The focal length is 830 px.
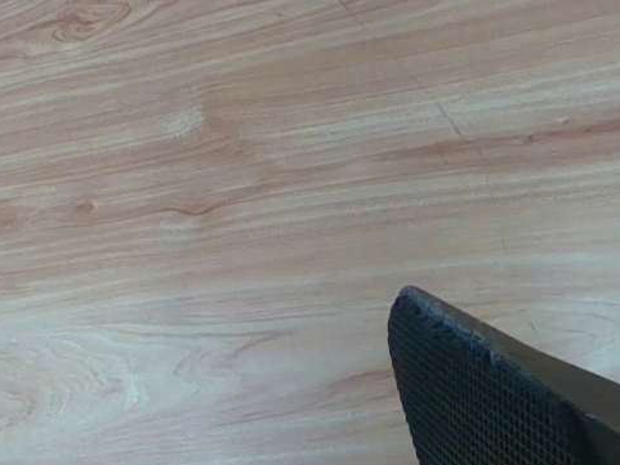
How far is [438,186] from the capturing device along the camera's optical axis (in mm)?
370

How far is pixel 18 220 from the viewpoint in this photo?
41.4cm

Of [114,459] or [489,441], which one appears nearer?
[489,441]

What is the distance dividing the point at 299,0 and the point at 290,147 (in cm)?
7.2

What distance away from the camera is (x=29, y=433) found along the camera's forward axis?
1.298ft

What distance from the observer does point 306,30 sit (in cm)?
39.4

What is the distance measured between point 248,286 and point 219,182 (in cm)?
5.1

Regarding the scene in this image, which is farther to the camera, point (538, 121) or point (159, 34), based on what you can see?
point (159, 34)

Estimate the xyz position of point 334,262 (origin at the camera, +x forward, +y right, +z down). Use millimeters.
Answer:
(375, 9, 13)

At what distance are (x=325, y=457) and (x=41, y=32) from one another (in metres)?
0.260

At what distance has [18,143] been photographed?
16.57 inches

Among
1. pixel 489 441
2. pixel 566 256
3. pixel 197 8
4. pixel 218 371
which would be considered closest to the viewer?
pixel 489 441

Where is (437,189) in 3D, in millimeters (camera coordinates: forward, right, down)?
(371, 52, -19)

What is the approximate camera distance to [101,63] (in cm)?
41.7

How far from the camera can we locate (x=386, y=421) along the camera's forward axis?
36.1cm

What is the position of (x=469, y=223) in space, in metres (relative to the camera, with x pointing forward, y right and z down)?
(0.366, 0.064, -0.004)

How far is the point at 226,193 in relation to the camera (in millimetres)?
391

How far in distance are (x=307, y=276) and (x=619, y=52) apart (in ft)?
0.515

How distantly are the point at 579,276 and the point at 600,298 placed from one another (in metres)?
0.011

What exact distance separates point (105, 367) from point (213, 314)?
0.060 m

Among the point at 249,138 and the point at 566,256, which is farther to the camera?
the point at 249,138

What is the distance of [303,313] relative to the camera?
375 mm

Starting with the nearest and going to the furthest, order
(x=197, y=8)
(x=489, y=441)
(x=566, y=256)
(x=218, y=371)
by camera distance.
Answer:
1. (x=489, y=441)
2. (x=566, y=256)
3. (x=218, y=371)
4. (x=197, y=8)
